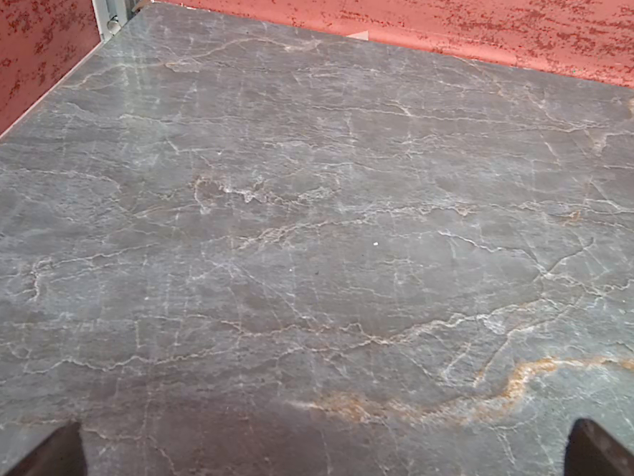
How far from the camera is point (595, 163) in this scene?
323mm

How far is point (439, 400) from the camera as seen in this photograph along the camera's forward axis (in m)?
0.213

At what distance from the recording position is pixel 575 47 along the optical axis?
0.405m

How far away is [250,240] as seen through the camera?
0.845ft

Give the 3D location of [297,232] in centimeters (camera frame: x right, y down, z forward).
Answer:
(-1.0, -0.4, 26.3)

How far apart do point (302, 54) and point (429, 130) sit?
0.414 ft

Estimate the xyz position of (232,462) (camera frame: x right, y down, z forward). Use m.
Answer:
(-0.031, 0.076, 0.192)

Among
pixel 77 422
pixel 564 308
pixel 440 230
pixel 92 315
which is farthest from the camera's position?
pixel 440 230

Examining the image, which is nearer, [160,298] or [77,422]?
[77,422]

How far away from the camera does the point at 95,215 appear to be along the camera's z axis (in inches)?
10.32

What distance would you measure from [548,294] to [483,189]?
0.073 m

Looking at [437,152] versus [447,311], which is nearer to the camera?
[447,311]

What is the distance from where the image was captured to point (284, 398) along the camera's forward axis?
208 millimetres

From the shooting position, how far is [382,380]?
0.216 meters

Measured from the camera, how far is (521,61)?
427 mm

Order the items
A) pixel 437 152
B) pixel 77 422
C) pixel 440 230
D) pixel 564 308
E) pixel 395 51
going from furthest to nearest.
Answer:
pixel 395 51
pixel 437 152
pixel 440 230
pixel 564 308
pixel 77 422

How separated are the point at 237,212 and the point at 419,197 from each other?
0.354 feet

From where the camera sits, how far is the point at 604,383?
0.224 meters

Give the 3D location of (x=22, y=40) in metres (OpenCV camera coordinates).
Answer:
(-0.229, -0.145, 0.366)

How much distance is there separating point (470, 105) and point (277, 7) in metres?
0.206

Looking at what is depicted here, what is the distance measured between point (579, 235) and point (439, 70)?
17.3 centimetres

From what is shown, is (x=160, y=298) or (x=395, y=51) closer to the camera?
(x=160, y=298)

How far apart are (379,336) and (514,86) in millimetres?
252
